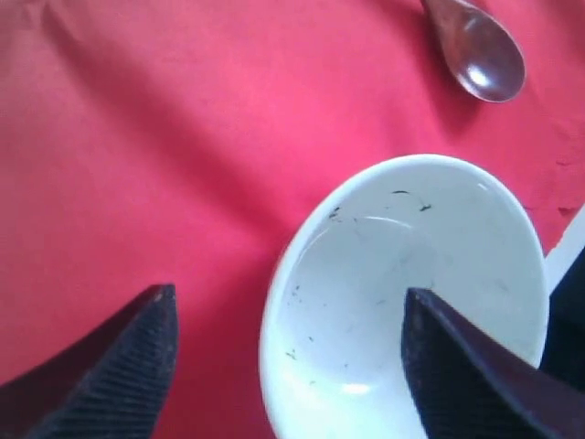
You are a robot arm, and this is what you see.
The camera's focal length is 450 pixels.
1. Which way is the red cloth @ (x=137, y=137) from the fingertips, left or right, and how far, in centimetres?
I'd say 6.0 centimetres left.
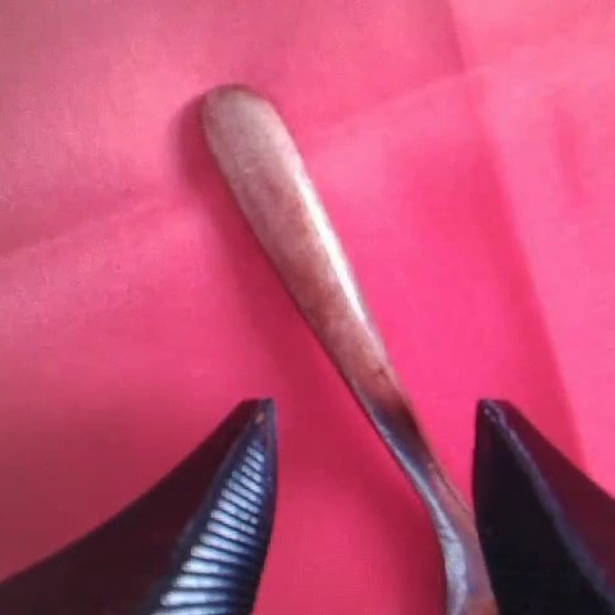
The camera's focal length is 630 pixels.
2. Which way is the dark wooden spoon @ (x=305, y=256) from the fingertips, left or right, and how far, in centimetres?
I'd say 1.5 centimetres left.
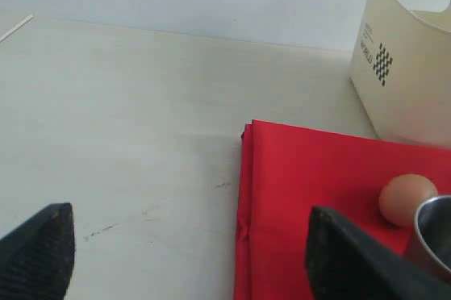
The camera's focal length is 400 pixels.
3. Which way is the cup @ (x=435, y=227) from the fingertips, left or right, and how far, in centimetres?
I'd say 15.5 centimetres right.
